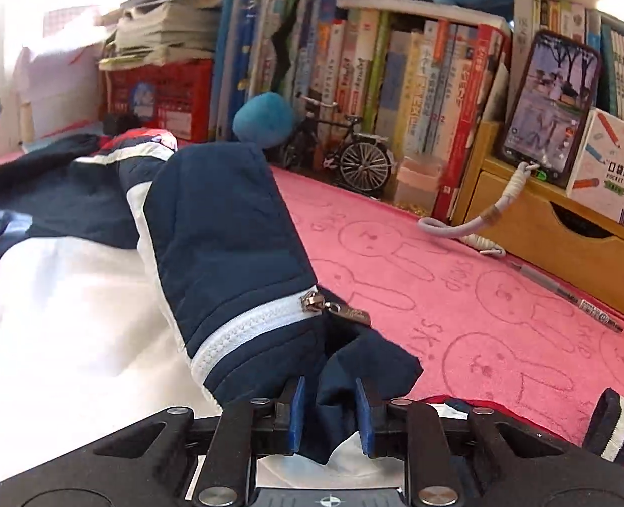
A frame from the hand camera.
Could you check which is nearer to the camera, the spot at pixel (579, 168) or the spot at pixel (176, 108)?
Answer:
The spot at pixel (579, 168).
Quick check: how far is the pink mat at (471, 313) from the spot at pixel (176, 108) (m)?
Answer:
0.516 meters.
In this image, is the spot at pixel (25, 190) over 0.2 meters away from the camera?
Answer:
Yes.
